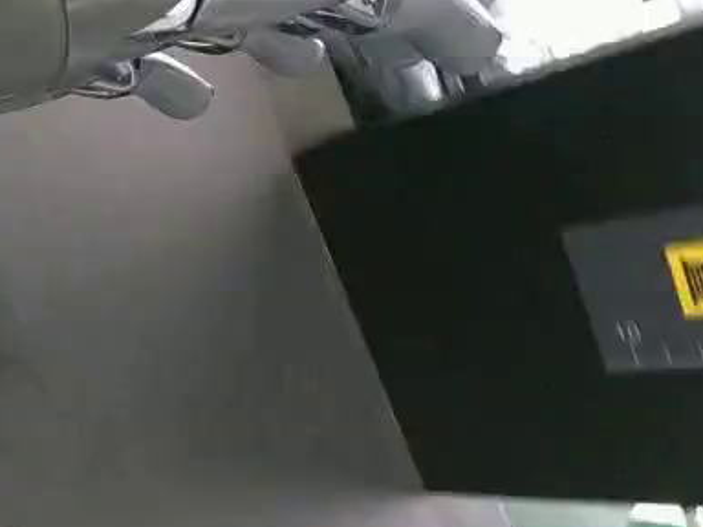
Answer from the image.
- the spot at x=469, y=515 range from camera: 33.3 centimetres
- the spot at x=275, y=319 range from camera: 26.3 centimetres
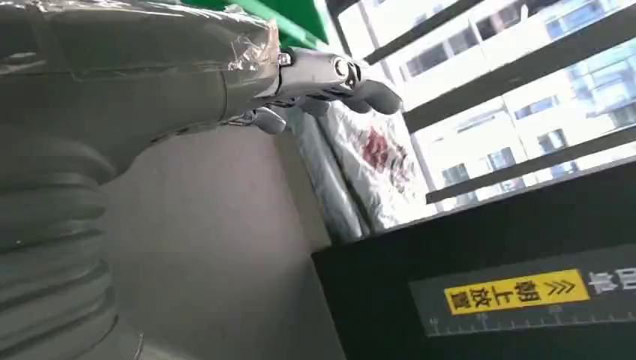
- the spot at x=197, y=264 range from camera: 21.0 centimetres
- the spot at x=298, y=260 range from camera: 30.4 centimetres
